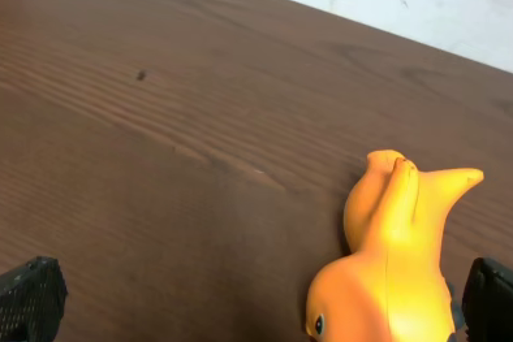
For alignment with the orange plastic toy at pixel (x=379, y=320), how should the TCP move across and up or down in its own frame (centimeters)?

right: 5 centimeters, down: 8 centimeters

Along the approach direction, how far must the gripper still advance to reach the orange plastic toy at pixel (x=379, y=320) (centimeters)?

about 6 centimeters

